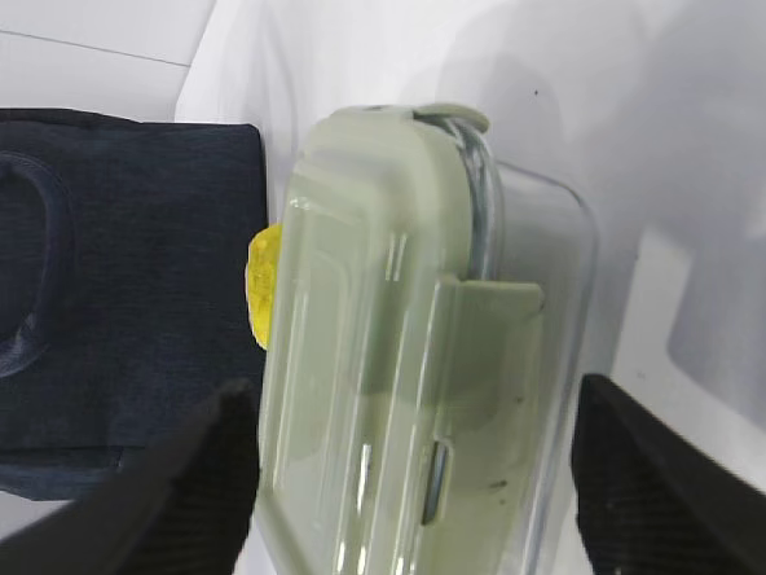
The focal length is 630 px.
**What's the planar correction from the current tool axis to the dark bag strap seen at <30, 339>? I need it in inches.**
Go 6.9 inches left and 2.9 inches down.

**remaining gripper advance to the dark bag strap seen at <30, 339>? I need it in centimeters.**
Around 16.8 centimeters forward.

